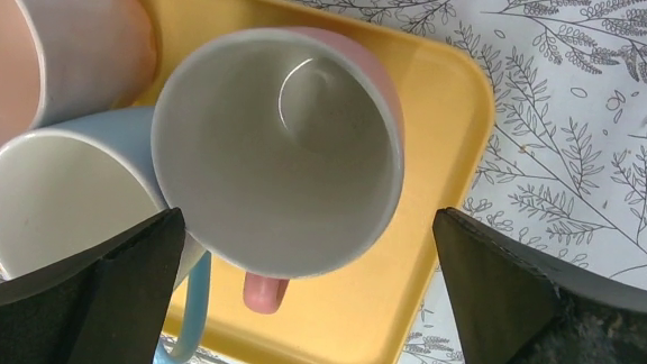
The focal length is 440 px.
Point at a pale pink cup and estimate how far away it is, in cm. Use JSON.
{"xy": [276, 136], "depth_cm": 22.3}
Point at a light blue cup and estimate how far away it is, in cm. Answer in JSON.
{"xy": [81, 173], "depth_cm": 20.4}
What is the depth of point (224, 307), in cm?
28.5
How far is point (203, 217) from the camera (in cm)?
15.7
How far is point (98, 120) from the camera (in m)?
0.17
